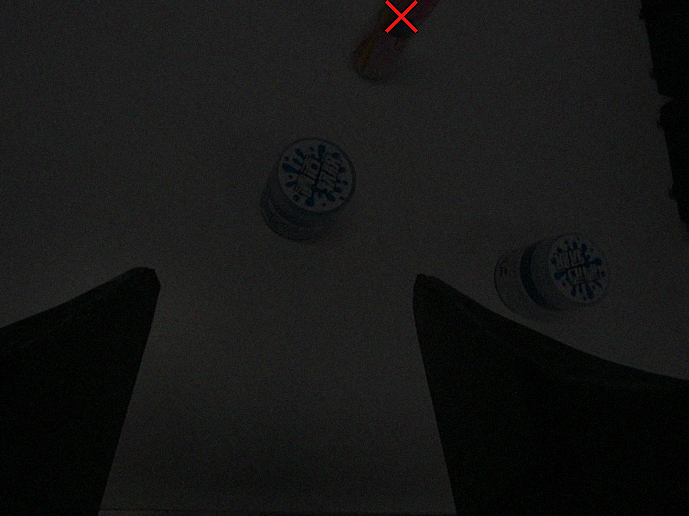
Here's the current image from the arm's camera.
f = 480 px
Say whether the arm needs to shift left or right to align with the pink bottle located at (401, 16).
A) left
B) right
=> B)
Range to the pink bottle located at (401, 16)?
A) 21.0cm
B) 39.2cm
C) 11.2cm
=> B)
